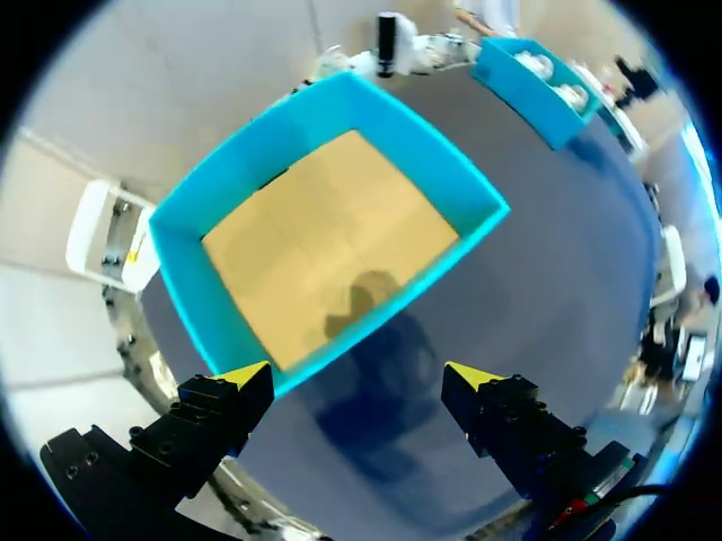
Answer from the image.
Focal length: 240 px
**How far off is the spot at column 346, row 475 from the spot at column 275, row 402 in cm? A rough figure will do.**
Somewhere around 19 centimetres.

**If I'm looking through this camera, how far away is the spot at column 346, row 475 in cm? A rough figure will do.**
Approximately 32 centimetres.

**Checking: how far is the spot at column 275, row 402 from my camera right now in cm? A rough figure will do.**
34 centimetres.

**How far away does the spot at column 231, row 268 sit from the point where this was shot in cm? A rough figure will do.**
It's 36 centimetres away.

**How far away does the spot at column 529, row 325 sit from the point where this was shot in cm? A rough figure will do.**
Estimated at 34 centimetres.

